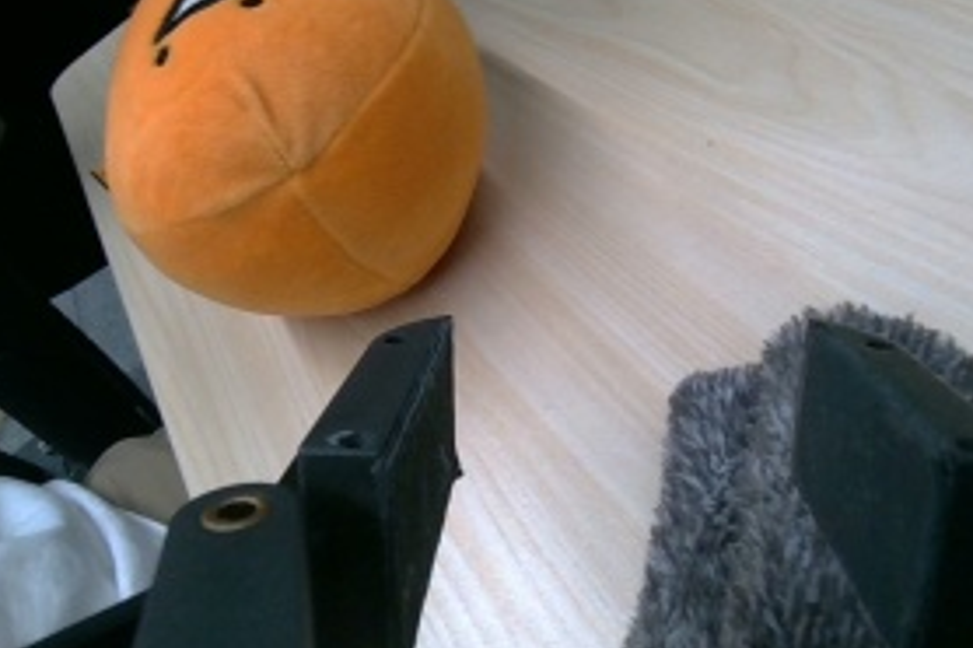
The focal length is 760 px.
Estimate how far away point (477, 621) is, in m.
0.19
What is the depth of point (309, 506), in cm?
7.1
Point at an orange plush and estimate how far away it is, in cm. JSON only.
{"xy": [299, 117], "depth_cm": 19.0}
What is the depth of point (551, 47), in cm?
31.1
